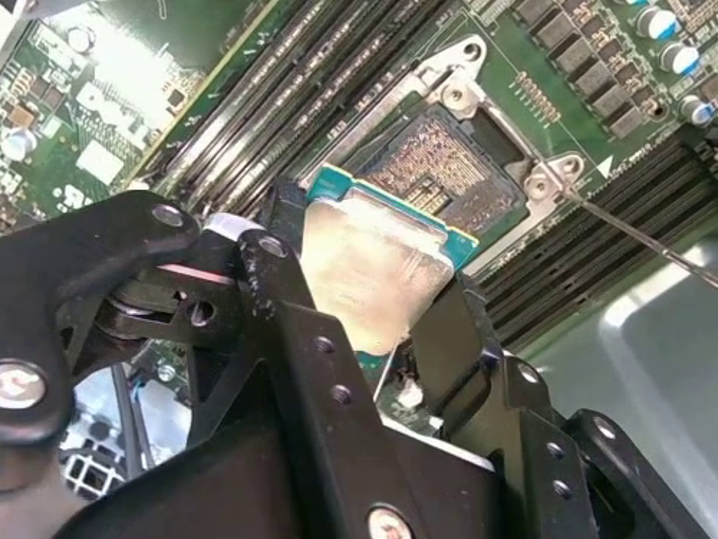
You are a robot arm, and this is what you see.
Q1. distance from camera to point (404,210)?
A1. 13.9 centimetres

Q2. How far from the camera would you say point (425,328) is?
A2. 15.1 centimetres

Q3. What distance is point (566,128) from the camera at?
A3. 20.1 centimetres

Q4. Distance from point (290,315) to point (135,473)?
A4. 16.1 centimetres

Q5. What's the depth of point (290,315) in this frame?
A5. 8.9 centimetres

Q6. From the camera, how far is point (135,473)?
A6. 21.2 centimetres

